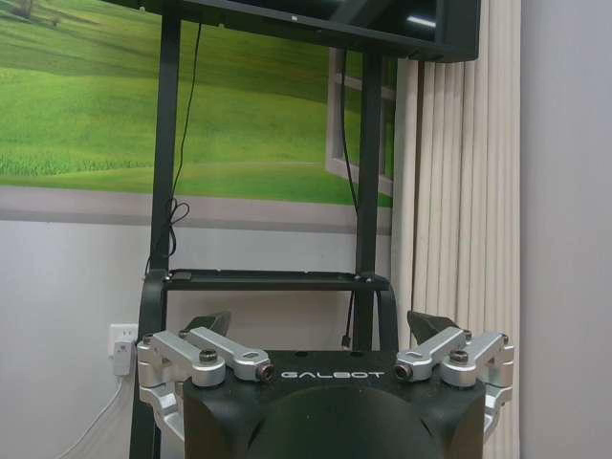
The depth of the spot at (x=87, y=393) is 0.957 meters.
Of the spot at (x=163, y=81) and the spot at (x=368, y=251), nearest the camera position is the spot at (x=163, y=81).
In camera coordinates, the spot at (x=512, y=154) has a depth of 1.071 meters.
The actual distance between the spot at (x=163, y=81) and the spot at (x=512, y=154) is close to 0.959 meters.
The range from the camera to the spot at (x=589, y=229) is 0.921 meters.
The camera sees the spot at (x=588, y=396) at a depth of 0.913 meters.
As the crow flies, the spot at (x=368, y=251) to the spot at (x=588, y=396) is 0.640 meters.
The range from the camera to the spot at (x=459, y=155) is 1.045 meters.
